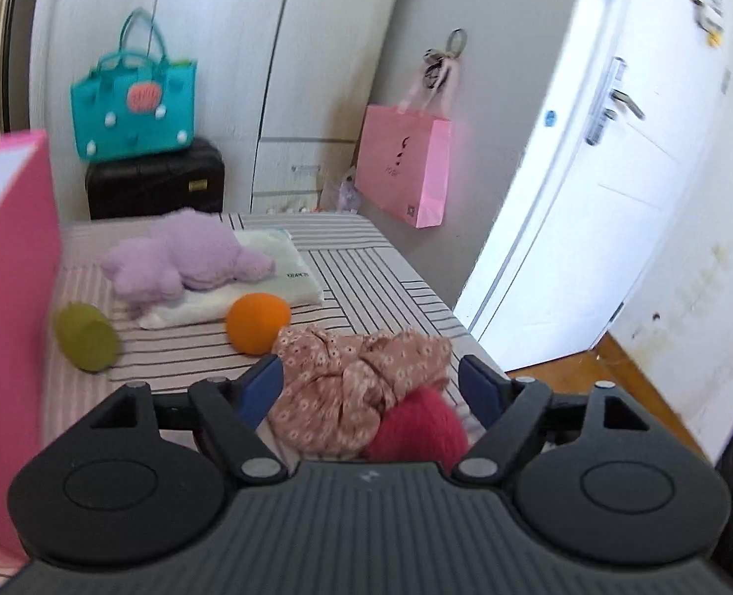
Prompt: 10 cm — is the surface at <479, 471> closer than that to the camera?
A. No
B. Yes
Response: B

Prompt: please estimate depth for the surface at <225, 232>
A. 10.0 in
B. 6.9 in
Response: A

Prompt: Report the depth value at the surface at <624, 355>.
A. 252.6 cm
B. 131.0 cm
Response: B

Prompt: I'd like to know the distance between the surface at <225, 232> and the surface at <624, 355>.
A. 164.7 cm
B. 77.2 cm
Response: A

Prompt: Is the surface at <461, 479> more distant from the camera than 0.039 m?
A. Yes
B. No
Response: A

